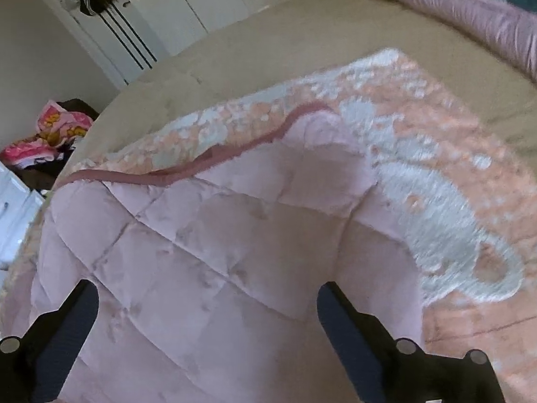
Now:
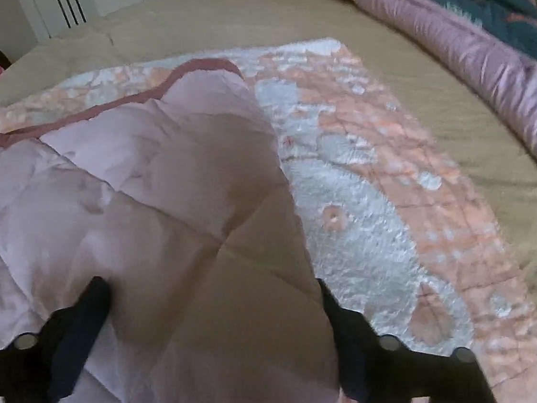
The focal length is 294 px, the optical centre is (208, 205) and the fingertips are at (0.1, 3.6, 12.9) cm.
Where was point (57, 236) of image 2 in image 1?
[241, 236]
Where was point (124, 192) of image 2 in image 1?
[280, 202]
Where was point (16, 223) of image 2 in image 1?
[205, 233]
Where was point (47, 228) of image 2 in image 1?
[231, 232]
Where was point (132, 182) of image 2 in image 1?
[283, 196]
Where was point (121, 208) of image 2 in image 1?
[285, 215]
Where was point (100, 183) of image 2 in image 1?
[258, 200]
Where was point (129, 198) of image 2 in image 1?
[285, 205]
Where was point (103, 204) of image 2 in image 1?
[266, 213]
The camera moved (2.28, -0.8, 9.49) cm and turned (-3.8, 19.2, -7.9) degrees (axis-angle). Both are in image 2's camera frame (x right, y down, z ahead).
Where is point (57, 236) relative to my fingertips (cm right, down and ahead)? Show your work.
Match in image 1: (241, 236)
Lens distortion: too large to triangulate
Depth by eye ~ 13.8 cm
Right of the camera ~ -7.9 cm
Down from the camera ~ 1.6 cm
From the fingertips = (right, down, depth) - fingertips = (-7.9, 1.6, 13.8) - (0.1, 3.6, 12.9) = (-8.0, -2.0, 0.9) cm
If I closed now, would that point be between the fingertips? no
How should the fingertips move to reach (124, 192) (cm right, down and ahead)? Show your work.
Match in image 1: (280, 202)
Lens distortion: too large to triangulate
Depth by eye ~ 14.9 cm
Right of the camera = (x - centre x) * depth / focal length = (124 - 208) * 14.9 / 294 = -4.3 cm
Down from the camera = (y - centre y) * depth / focal length = (192 - 205) * 14.9 / 294 = -0.7 cm
From the fingertips = (right, down, depth) - fingertips = (-4.3, -0.7, 14.9) - (0.1, 3.6, 12.9) = (-4.4, -4.3, 2.0) cm
If I closed now, would that point be between the fingertips? no
